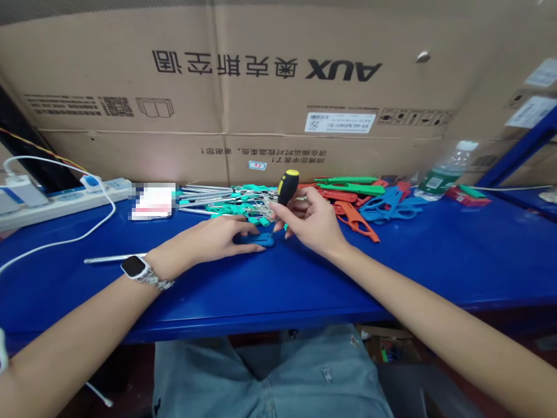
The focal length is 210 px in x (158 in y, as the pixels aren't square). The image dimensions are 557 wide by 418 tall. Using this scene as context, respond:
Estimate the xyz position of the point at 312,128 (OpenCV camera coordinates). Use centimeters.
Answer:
(7.2, -22.4, 44.9)

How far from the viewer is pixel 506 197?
665mm

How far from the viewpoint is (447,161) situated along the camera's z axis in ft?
1.672

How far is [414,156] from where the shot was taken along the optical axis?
0.550 metres

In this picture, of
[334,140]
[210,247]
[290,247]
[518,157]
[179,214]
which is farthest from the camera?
[518,157]

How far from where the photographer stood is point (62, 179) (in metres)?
0.480

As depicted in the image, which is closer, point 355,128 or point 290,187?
point 290,187

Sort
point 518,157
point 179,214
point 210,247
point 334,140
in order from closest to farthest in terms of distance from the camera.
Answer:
point 210,247
point 179,214
point 334,140
point 518,157

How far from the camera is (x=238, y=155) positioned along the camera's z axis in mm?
483

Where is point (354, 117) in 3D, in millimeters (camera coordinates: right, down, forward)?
(157, -251, 442)

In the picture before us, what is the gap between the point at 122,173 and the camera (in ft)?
1.577

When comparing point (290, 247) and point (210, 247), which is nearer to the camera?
point (210, 247)

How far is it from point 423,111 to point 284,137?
0.967 feet

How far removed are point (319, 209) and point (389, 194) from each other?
0.960ft

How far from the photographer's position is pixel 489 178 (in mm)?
649

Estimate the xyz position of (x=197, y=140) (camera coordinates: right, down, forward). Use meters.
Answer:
(-0.174, -0.193, 0.443)

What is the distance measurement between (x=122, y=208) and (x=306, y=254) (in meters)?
0.378

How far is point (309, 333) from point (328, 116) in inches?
23.26

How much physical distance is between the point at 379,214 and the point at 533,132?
1.632 ft

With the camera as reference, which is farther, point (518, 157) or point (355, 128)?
point (518, 157)

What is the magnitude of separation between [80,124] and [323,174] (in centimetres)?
53.2

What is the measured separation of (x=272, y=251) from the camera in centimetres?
34.8

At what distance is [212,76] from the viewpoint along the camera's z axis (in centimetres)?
35.6
